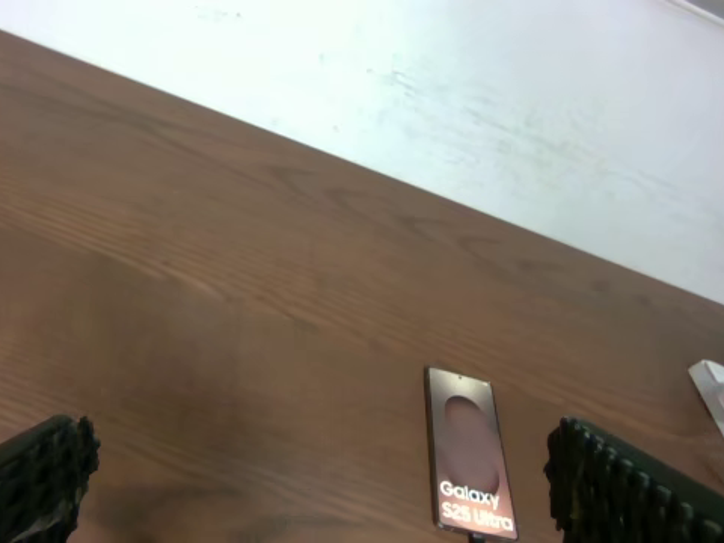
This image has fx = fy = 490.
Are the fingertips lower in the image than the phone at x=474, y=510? No
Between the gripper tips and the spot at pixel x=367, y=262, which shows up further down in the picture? The gripper tips
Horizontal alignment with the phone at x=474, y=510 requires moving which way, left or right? Right
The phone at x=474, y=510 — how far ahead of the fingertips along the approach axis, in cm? Approx. 22.0 centimeters
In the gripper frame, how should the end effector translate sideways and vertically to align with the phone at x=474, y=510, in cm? Right by 13.3 centimeters / down by 30.1 centimeters
